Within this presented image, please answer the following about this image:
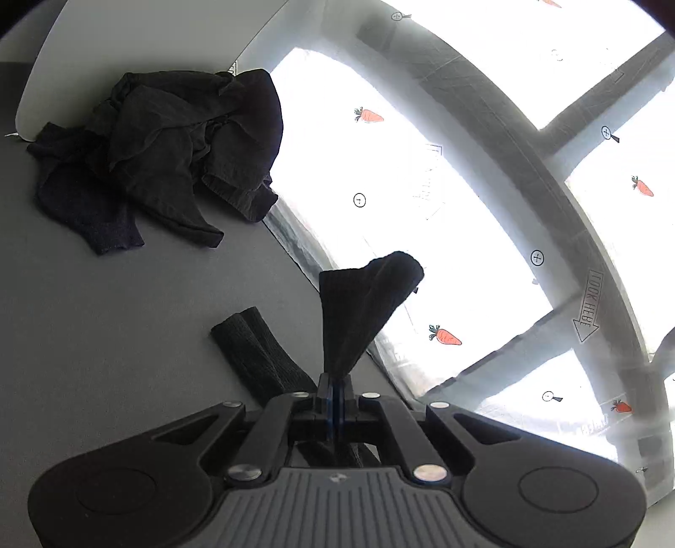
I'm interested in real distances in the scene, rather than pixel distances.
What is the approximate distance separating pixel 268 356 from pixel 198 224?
0.759 feet

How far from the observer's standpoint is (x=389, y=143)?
0.544 metres

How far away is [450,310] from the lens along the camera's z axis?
593 mm

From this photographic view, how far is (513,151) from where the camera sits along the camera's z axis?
1.498ft

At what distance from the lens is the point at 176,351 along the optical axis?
31.6cm

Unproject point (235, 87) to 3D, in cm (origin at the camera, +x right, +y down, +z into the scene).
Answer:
(-18.6, -41.0, 45.6)

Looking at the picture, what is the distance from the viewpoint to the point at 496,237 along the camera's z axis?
1.701 feet

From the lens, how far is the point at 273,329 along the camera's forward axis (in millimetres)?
470

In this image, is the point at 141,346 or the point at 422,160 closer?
the point at 141,346

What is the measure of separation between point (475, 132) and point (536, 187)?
150 mm

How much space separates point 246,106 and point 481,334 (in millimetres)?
640

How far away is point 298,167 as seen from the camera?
633 millimetres

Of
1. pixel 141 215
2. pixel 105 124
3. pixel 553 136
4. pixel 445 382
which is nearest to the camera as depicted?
pixel 105 124

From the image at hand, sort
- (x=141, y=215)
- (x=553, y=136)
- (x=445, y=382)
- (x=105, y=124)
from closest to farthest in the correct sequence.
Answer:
(x=105, y=124), (x=141, y=215), (x=553, y=136), (x=445, y=382)

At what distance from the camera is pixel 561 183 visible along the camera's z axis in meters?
0.439

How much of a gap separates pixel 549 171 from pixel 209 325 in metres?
0.619

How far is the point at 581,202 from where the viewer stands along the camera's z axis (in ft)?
1.424

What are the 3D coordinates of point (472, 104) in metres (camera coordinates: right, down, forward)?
(0.253, -0.380, 0.456)

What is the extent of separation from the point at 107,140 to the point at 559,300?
779mm

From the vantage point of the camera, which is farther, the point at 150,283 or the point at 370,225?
the point at 370,225

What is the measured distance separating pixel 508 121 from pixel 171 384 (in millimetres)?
665

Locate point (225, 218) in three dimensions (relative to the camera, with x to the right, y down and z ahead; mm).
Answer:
(-206, -169, 547)
